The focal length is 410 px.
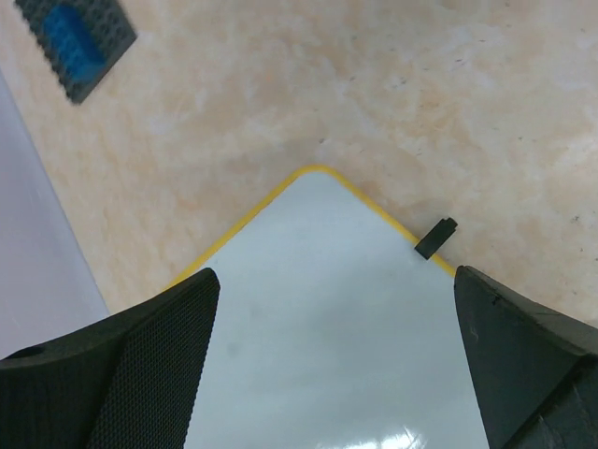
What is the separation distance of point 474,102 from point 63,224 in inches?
21.33

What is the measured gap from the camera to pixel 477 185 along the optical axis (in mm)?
288

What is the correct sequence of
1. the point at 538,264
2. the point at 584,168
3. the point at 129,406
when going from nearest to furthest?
the point at 129,406 < the point at 584,168 < the point at 538,264

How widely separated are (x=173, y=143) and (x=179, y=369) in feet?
1.156

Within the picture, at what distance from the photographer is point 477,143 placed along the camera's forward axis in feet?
0.921

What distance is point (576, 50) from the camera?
23.7cm

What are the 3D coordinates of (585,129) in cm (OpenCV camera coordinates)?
(18.6, -6.2, 24.5)

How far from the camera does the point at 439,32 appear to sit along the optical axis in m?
0.274

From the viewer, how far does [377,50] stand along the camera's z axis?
0.983ft

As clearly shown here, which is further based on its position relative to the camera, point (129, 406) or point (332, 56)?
point (332, 56)

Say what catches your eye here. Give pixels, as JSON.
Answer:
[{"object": "board", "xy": [326, 310]}]

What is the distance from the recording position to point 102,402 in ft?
0.265

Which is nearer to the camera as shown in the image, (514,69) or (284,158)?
(514,69)

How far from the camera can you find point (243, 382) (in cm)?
25.9

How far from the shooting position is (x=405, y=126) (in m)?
0.304

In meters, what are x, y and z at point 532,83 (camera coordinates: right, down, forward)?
(0.155, -0.094, 0.253)

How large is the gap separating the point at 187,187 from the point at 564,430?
0.409 meters

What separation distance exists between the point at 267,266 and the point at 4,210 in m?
0.430
